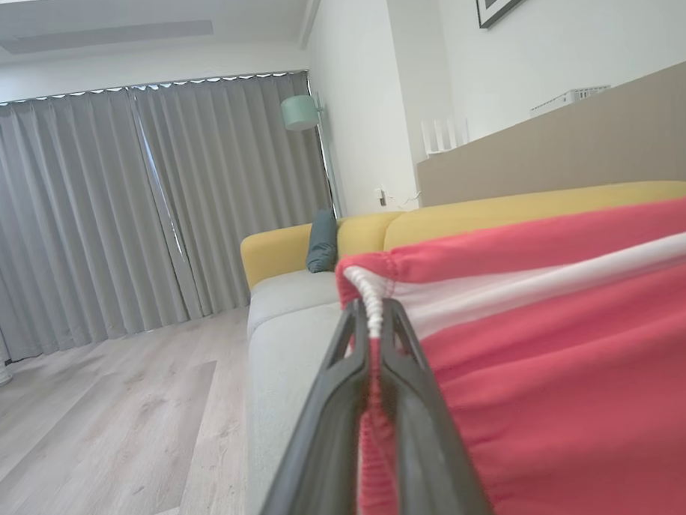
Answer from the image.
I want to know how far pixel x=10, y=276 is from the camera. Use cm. Close to 312.7 cm.
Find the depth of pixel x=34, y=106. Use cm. That's 314.5 cm.
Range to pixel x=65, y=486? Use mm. Maybe 1206 mm.
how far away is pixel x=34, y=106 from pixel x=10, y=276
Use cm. My estimate is 140.6 cm.
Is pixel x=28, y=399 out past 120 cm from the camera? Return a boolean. true
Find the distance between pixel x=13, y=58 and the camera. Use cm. Close to 303.8 cm.
